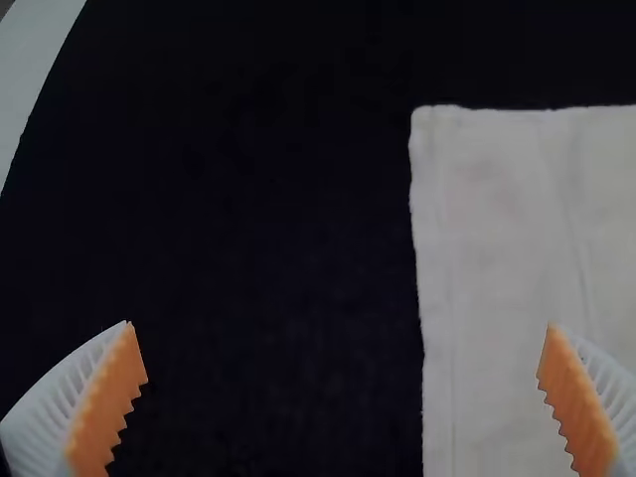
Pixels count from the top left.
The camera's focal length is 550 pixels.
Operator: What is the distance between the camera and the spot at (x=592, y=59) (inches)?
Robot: Looks like 13.5 in.
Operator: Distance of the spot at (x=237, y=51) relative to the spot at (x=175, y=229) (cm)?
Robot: About 16.3 cm, straight-line.
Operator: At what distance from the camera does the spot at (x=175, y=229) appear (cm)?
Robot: Its depth is about 30.2 cm.
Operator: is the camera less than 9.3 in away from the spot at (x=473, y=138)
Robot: nope
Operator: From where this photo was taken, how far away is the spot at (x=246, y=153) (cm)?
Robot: Depth: 32.6 cm.
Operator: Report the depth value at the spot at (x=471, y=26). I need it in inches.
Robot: Looks like 14.6 in.
